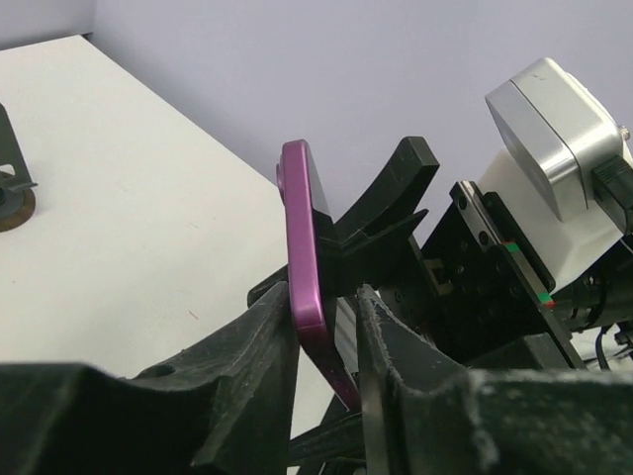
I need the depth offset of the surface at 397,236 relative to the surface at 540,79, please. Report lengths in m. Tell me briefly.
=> By about 0.057m.
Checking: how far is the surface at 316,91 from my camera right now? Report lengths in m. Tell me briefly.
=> It's 0.688m away.
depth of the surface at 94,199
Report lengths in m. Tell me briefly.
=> 0.589m.
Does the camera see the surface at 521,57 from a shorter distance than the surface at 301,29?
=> yes
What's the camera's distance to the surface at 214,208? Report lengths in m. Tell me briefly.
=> Looks like 0.678m.
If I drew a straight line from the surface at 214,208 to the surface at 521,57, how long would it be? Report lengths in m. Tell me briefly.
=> About 0.487m.
